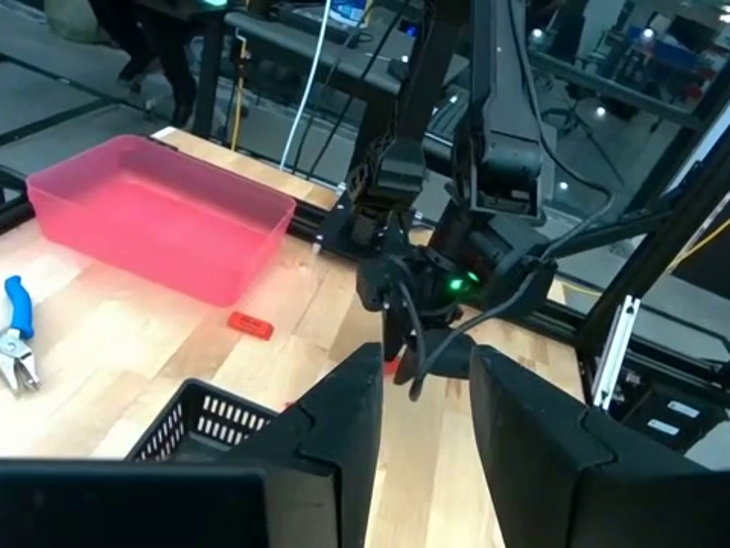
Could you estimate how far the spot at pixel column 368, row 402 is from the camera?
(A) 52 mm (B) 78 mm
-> B
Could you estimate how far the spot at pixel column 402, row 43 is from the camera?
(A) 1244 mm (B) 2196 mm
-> A
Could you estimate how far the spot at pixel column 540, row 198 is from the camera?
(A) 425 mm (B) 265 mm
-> A
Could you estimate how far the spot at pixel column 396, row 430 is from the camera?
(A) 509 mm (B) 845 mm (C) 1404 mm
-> A
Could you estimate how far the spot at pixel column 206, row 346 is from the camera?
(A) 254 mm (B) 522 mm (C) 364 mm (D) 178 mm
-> B
